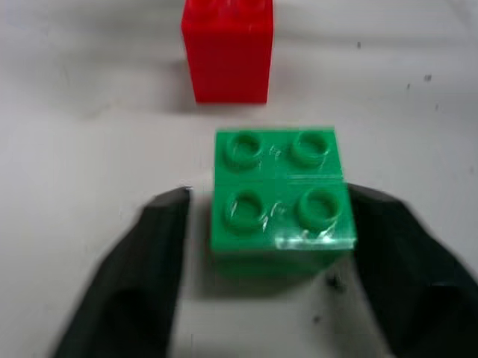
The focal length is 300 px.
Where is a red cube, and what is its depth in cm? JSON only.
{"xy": [228, 33], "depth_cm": 10.0}
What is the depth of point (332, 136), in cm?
8.6
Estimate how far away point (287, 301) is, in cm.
9.0
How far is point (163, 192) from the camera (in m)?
0.11
